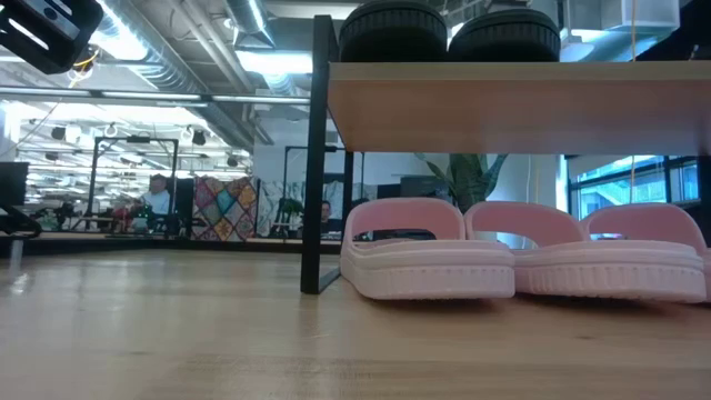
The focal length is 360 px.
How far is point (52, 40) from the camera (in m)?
0.217
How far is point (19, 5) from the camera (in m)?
0.201
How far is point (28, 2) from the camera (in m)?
0.200
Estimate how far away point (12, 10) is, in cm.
20.0
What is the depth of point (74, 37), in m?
0.213
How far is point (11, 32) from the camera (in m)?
0.186
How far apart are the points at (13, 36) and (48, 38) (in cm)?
3.1
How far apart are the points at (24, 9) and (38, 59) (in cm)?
3.1
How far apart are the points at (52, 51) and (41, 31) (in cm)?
2.4
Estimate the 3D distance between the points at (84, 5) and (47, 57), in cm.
5.5
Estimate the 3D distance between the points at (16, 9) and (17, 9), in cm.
0.1
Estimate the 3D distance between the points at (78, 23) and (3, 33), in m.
0.039
